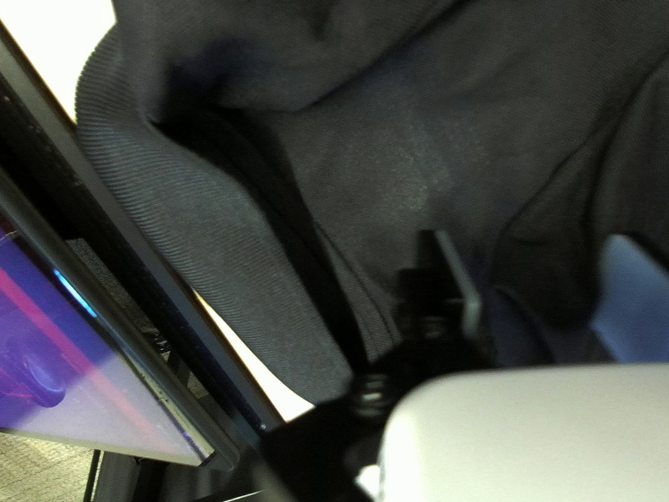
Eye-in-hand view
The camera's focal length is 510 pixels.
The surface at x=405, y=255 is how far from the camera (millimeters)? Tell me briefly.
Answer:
From the lens, the surface at x=405, y=255 is about 186 millimeters away.
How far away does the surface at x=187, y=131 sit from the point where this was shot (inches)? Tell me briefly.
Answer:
The estimated depth of the surface at x=187, y=131 from the camera is 5.6 inches.
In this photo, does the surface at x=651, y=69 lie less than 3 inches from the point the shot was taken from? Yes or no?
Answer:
no
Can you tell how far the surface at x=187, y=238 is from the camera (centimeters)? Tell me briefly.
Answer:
From the lens, the surface at x=187, y=238 is about 15.4 centimeters away.
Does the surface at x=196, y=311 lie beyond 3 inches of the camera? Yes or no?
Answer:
yes
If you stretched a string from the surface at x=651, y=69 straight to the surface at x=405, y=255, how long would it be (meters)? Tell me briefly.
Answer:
Straight-line distance, the surface at x=651, y=69 to the surface at x=405, y=255: 0.097 meters.
